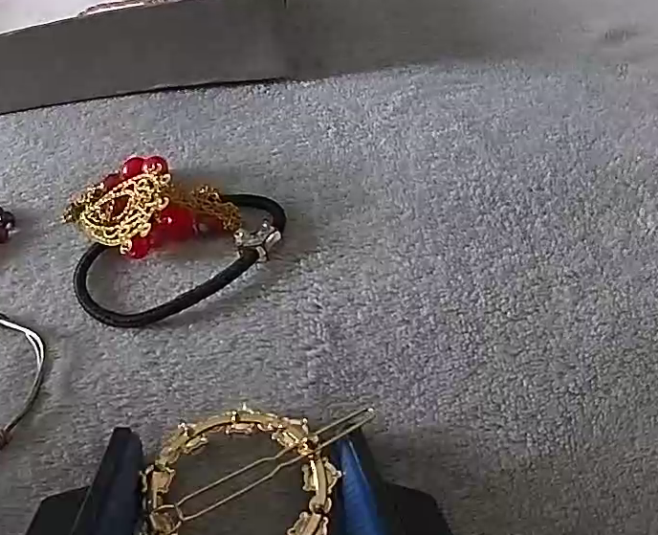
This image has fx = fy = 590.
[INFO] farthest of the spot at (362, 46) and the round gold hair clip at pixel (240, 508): The spot at (362, 46).
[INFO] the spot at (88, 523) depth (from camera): 7.6 cm.
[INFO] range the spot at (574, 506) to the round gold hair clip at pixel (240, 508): 6.8 cm.
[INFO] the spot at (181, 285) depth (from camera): 14.9 cm.
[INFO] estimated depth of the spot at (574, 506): 10.5 cm.
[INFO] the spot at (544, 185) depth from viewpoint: 17.3 cm.
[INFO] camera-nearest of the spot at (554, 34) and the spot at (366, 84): The spot at (366, 84).
